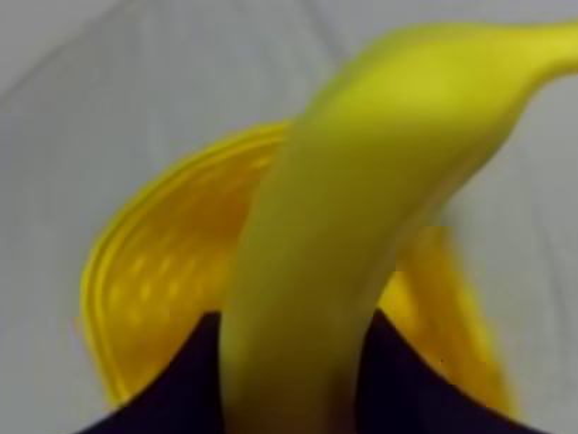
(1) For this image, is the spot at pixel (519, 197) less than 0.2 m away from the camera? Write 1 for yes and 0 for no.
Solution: 0
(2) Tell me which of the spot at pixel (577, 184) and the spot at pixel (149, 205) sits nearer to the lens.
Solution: the spot at pixel (149, 205)
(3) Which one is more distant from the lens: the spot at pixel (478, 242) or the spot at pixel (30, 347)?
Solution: the spot at pixel (30, 347)
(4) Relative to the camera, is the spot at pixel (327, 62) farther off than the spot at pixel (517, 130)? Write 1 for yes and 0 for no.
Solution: 1
